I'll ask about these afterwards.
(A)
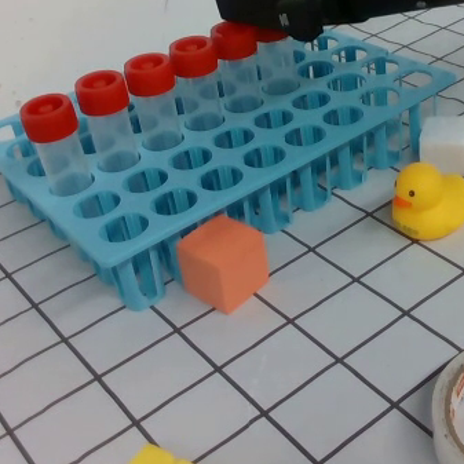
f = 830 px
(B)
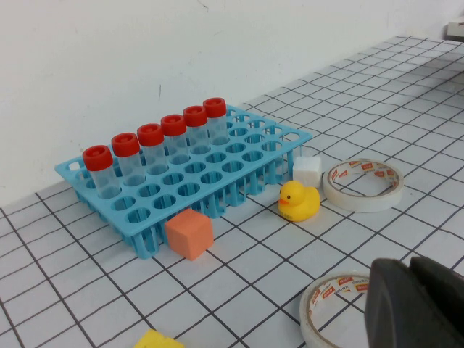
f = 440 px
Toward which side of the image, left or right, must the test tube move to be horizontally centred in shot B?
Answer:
right
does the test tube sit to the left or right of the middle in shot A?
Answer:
left
